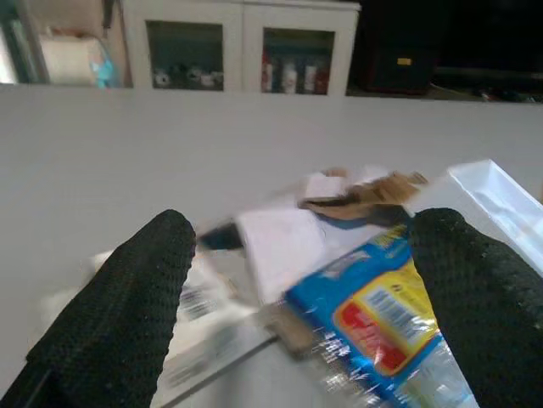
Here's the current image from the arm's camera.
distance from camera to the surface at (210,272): 19.9 cm
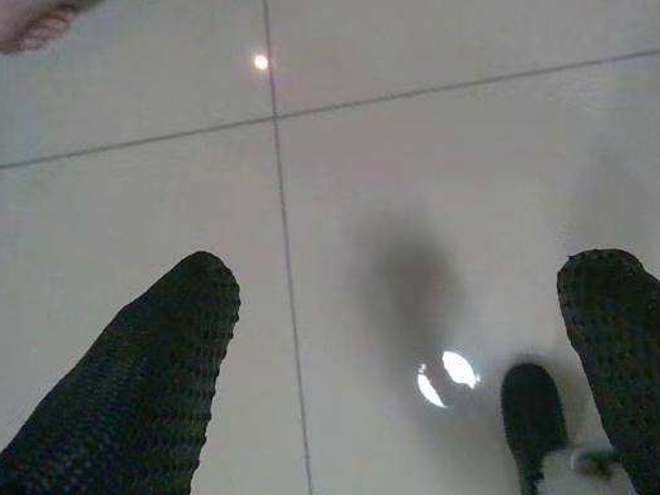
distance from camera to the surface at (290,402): 66.7 cm
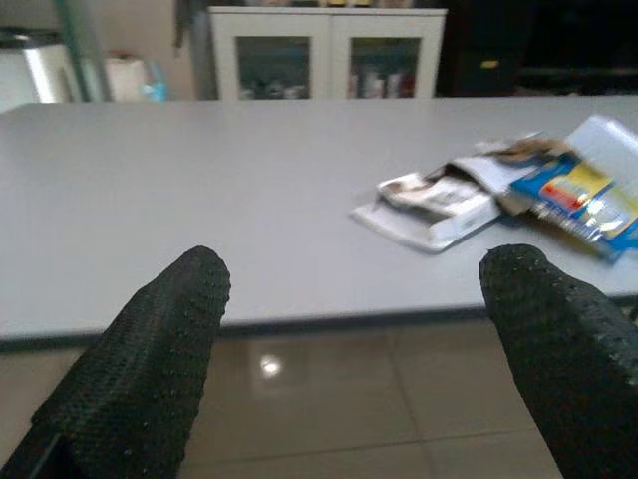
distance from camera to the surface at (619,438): 5.8 cm
